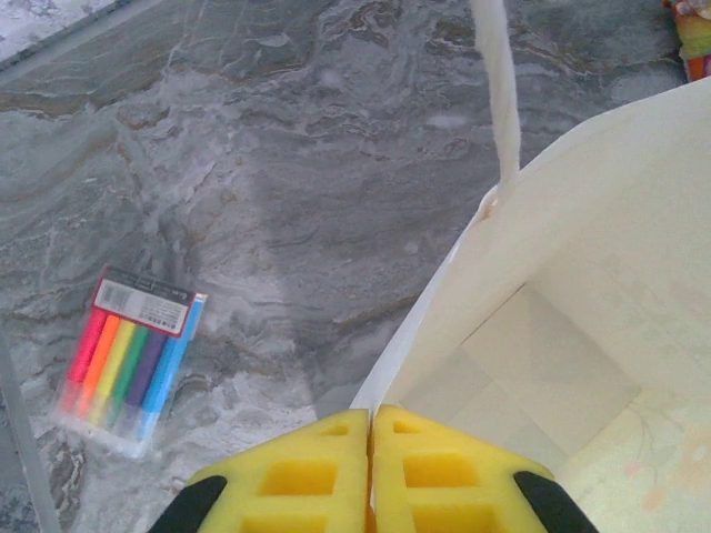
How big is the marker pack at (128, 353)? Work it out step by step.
True size ~ 13.4 cm
Edge pixels: (97, 441), (156, 279)
Size in the image = sqrt((156 - 97)**2 + (441 - 279)**2) = 172 px
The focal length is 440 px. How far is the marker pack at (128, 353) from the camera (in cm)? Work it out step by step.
Distance from the camera = focal length * true size / size in the image = 440 * 13.4 / 172 = 34.3 cm
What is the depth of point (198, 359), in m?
0.360
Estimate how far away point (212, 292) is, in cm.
36.8
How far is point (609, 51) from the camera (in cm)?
36.2
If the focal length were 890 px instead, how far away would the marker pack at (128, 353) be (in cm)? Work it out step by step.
Distance from the camera = focal length * true size / size in the image = 890 * 13.4 / 172 = 69.3 cm
